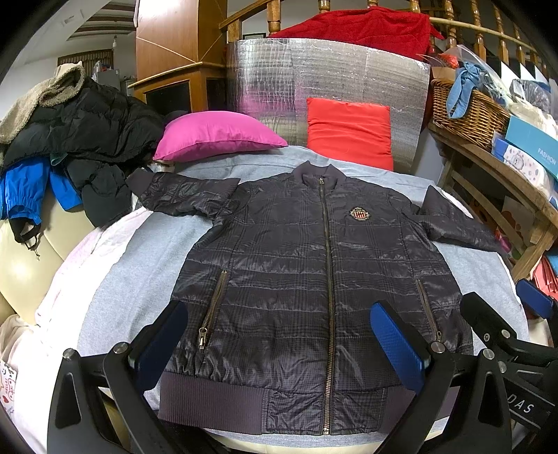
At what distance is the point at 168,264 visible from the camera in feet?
1.25

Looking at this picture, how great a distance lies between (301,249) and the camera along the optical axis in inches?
14.98

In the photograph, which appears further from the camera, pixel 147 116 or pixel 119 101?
pixel 147 116

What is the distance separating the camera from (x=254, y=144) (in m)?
0.60

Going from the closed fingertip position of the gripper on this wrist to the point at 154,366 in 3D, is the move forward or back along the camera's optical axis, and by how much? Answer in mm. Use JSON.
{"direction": "back", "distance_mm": 63}

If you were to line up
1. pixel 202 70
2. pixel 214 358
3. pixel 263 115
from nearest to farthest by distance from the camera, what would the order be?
pixel 214 358 → pixel 202 70 → pixel 263 115

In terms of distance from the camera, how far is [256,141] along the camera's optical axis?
23.22 inches

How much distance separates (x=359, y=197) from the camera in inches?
20.47

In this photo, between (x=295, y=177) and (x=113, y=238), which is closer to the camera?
(x=113, y=238)

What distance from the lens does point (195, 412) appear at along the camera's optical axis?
7.13 inches

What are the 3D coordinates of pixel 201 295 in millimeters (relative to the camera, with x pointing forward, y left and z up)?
(303, 116, -86)

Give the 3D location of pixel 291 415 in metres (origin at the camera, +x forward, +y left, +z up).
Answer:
(0.190, -0.016, -0.208)

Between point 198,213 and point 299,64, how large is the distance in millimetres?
943

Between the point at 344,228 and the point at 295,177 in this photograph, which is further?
the point at 295,177

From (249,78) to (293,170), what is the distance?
0.76 m

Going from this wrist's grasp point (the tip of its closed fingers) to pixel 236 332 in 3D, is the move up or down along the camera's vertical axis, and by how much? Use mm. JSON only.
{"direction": "down", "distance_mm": 91}

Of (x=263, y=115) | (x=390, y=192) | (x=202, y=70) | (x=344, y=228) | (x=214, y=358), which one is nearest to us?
(x=214, y=358)

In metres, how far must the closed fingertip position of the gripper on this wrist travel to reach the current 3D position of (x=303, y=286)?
0.20

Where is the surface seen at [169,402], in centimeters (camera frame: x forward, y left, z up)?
(18.4, 13.5, -20.4)

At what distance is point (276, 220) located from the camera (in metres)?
0.46

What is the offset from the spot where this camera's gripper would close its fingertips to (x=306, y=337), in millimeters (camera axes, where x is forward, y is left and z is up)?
(128, -38, -94)

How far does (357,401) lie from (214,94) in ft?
4.01

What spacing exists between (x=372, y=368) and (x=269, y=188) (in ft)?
1.56

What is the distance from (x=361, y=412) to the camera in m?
0.18

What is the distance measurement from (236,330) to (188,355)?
0.07m

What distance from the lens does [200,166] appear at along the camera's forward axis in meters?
0.63

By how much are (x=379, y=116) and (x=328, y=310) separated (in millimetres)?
1009
